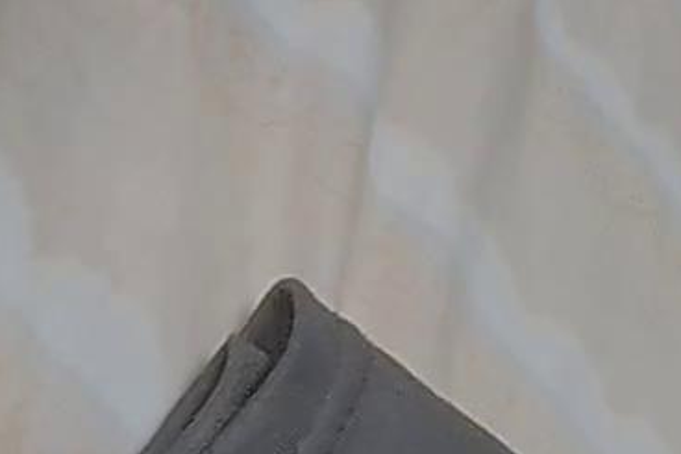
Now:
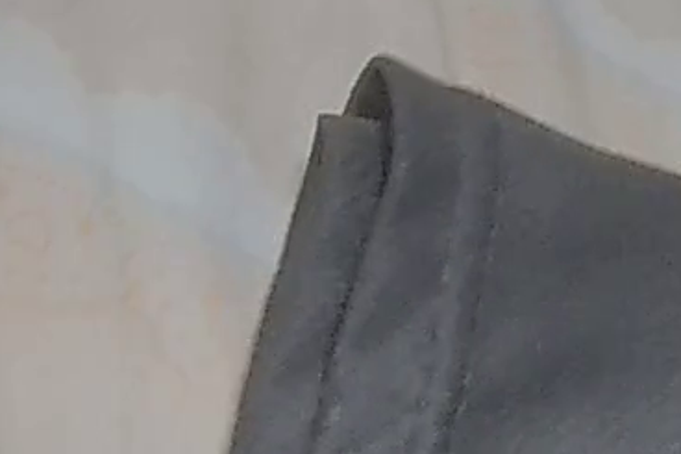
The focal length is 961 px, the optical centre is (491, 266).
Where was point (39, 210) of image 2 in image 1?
out of view
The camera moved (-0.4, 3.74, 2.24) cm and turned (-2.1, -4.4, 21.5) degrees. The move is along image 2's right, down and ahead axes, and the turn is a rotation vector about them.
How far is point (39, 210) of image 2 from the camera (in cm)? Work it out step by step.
Match in image 1: out of view, so can't triangulate
Depth by eye: about 10.0 cm
